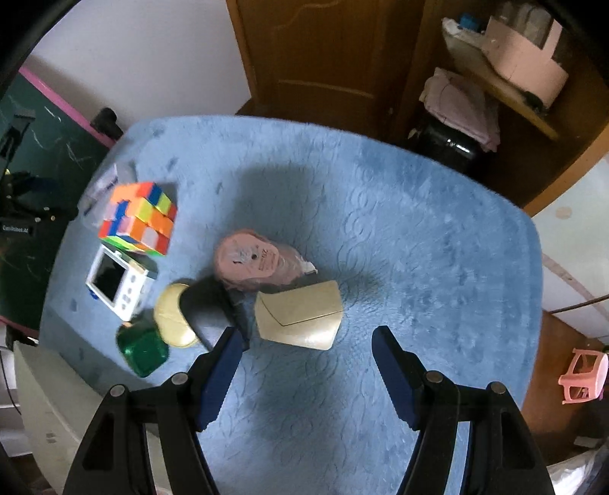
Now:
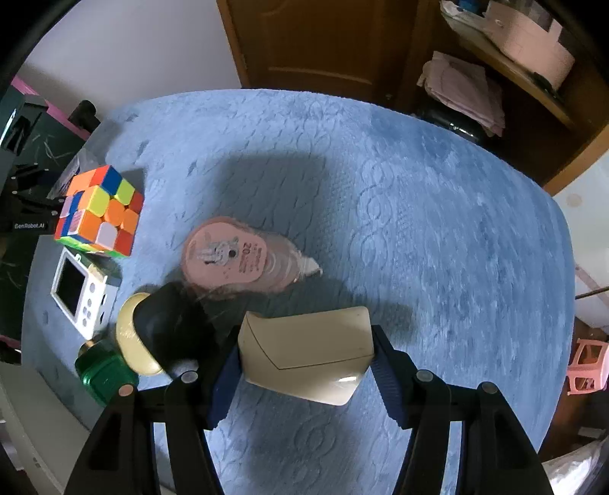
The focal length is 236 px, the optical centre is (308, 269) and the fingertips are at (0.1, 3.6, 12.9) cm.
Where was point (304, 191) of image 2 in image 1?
[307, 211]
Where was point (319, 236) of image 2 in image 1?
[317, 245]
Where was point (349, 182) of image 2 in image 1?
[340, 205]
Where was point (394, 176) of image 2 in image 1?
[376, 201]
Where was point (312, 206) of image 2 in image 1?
[312, 223]
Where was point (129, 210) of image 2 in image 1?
[166, 218]
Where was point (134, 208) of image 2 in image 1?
[170, 217]
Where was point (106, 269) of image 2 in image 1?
[144, 265]
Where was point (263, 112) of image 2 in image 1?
[276, 143]
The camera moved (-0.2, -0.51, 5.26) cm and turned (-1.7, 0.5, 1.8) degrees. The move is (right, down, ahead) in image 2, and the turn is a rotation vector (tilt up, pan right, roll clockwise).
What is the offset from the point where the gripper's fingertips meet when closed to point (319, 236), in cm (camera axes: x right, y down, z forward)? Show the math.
Same point in image 1: (317, 245)
Lens distortion: small
Without the rotation = (317, 245) rotated by (1.7, -0.5, -1.8) degrees = (314, 238)
Parallax in x = 314 − 319 = -5 px, too small to triangulate
Depth by eye ≈ 13.8 cm
Right of the camera = (x − centre x) × depth ÷ focal length = (319 − 308) × 13.8 ÷ 236 = 0.6 cm
Down from the camera = (y − centre y) × depth ÷ focal length = (236 − 269) × 13.8 ÷ 236 = -1.9 cm
From the fingertips = (right, down, depth) − fingertips = (0.6, -1.9, 13.8) − (0.1, 3.6, 12.9) = (0.5, -5.5, 0.9) cm
If I closed now, would that point be between the fingertips? no
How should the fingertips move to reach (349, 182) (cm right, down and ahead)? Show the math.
Same point in image 1: (340, 205)
Lens distortion: too large to triangulate
Depth by eye ≈ 14.5 cm
Right of the camera ≈ 2.7 cm
Down from the camera ≈ -5.7 cm
From the fingertips = (right, down, depth) − fingertips = (2.7, -5.7, 14.5) − (0.1, 3.6, 12.9) = (2.6, -9.3, 1.6) cm
If I closed now, would that point be between the fingertips? no
